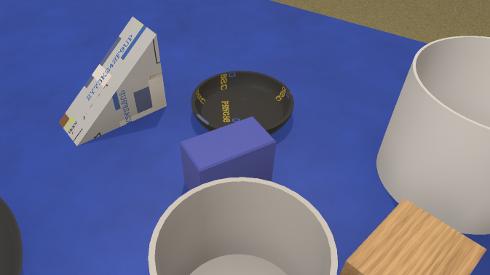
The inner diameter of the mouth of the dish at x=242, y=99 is 3.6 inches.
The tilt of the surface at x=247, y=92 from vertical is 90 deg.
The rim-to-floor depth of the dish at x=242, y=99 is 0.5 inches.
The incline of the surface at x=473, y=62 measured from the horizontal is 90 deg.
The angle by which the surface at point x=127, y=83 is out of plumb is 1 deg.
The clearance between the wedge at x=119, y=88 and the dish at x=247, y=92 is 1.1 inches.
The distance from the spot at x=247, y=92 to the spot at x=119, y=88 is 5.2 inches.
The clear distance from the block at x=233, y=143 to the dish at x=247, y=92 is 0.5 inches.
